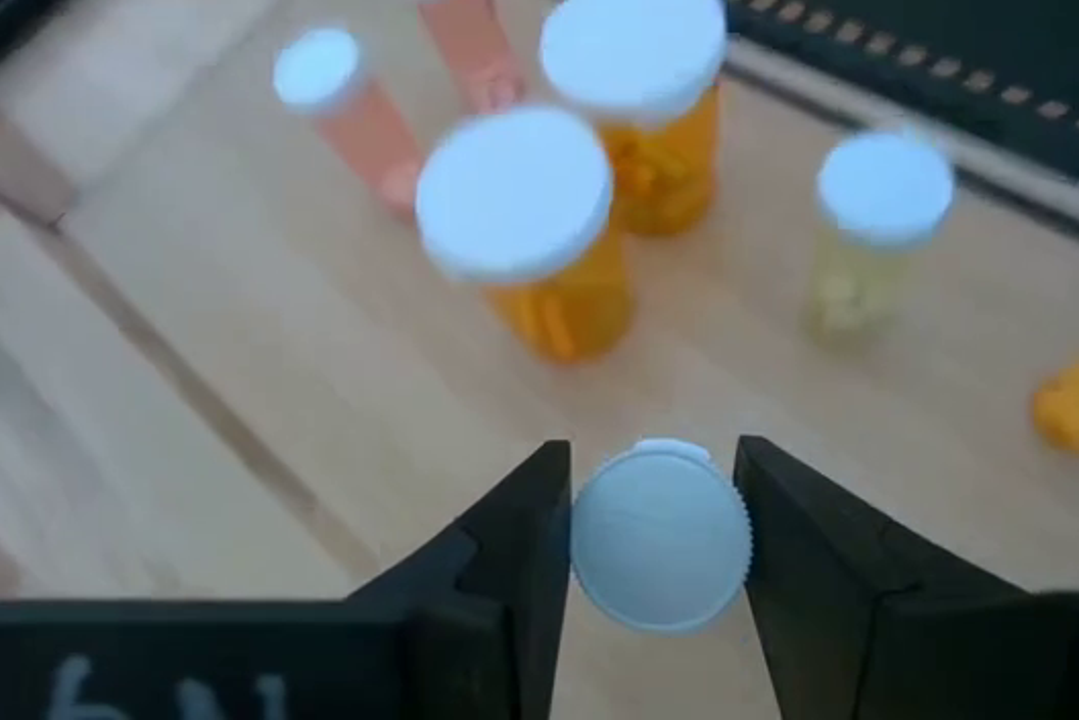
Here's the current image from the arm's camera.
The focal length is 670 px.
If you traced a finger across the picture starting from its right side, would it hit the small pale bottle located at (887, 174) after the small white-capped bottle located at (327, 86)?
A) yes
B) no
B
Suppose the image is rotated so its right edge becomes the top edge. Would the small white-capped bottle located at (327, 86) be below or above the white cap located at (661, 516)?
A) below
B) above
A
Turn the image a quarter turn anticlockwise: which of the white cap located at (661, 516) or the small pale bottle located at (887, 174) is then nearer the right-hand edge?
A) the small pale bottle
B) the white cap
B
If the image is revealed gradually from the bottom up, which of the white cap located at (661, 516) or the small pale bottle located at (887, 174) appears last?
A) the small pale bottle
B) the white cap
A
If the small pale bottle located at (887, 174) were packed so it is in the same image column as the white cap located at (661, 516), would that mean pushing it right?
A) no
B) yes
A
